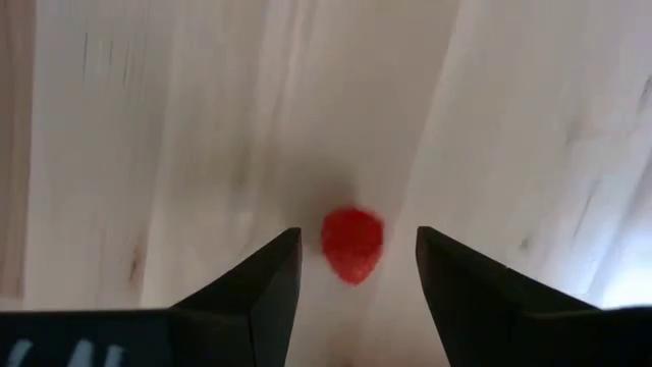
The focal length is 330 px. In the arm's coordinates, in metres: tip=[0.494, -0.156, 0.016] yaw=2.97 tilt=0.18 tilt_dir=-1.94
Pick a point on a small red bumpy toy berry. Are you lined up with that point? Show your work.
Small red bumpy toy berry: at (351, 227)
Spot straight below the gripper: (363, 236)
Offset right in the picture: about -0.003 m
Offset up in the picture: about 0.002 m
Picture right, in the arm's axes = (cos(yaw), sin(yaw)) = (cos(2.97), sin(2.97)) = (-0.985, 0.171)
Picture up, in the arm's axes = (-sin(yaw), cos(yaw)) = (-0.171, -0.985)
Move = offset right * picture right + offset up * picture up = -0.003 * (-0.985, 0.171) + 0.002 * (-0.171, -0.985) = (0.003, -0.002) m
Goal = tip + move = (0.494, -0.156) + (0.003, -0.002) = (0.497, -0.158) m
Distance to move = sqrt(0.003^2 + (-0.002)^2) = 0.004 m
Lined up (within 0.02 m)? 0.004 < 0.02, so yes
